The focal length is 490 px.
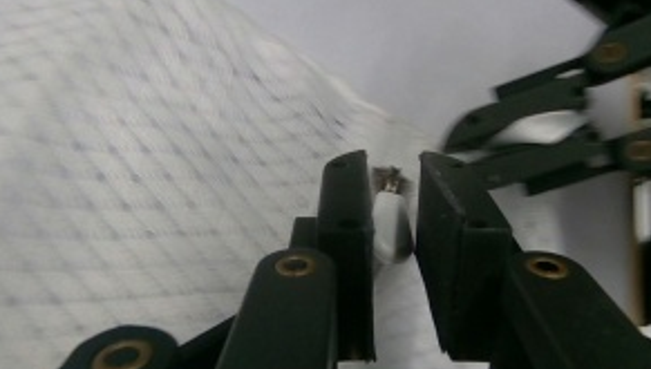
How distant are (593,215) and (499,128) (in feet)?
0.353

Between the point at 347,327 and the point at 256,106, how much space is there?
0.087 m

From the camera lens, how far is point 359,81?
0.172 metres

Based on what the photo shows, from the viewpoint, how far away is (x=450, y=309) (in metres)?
0.082

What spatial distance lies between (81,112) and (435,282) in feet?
0.317

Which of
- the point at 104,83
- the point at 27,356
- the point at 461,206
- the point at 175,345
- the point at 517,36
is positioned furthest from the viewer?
the point at 517,36

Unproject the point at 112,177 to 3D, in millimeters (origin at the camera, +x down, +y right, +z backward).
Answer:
(-2, -53, -125)

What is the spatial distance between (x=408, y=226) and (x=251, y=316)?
0.167ft

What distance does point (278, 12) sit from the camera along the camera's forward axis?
16.6 cm

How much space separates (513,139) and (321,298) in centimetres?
8.8

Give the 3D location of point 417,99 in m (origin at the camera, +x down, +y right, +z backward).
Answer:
(-0.032, 0.035, -0.182)

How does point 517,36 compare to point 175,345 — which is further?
point 517,36

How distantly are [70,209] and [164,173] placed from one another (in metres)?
0.023

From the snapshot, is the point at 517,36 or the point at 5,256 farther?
the point at 517,36

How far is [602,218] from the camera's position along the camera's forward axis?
20.8 centimetres

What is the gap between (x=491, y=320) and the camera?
0.080m

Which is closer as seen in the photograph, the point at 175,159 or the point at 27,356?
the point at 27,356

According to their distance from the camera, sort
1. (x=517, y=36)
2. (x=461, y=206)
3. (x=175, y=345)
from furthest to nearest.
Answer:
(x=517, y=36)
(x=461, y=206)
(x=175, y=345)

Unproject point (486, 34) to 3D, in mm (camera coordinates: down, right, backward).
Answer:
(-67, 72, -214)

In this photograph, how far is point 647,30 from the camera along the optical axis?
0.115m

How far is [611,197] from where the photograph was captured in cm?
21.5

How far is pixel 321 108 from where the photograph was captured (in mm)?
160

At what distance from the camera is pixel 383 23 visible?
0.187 meters
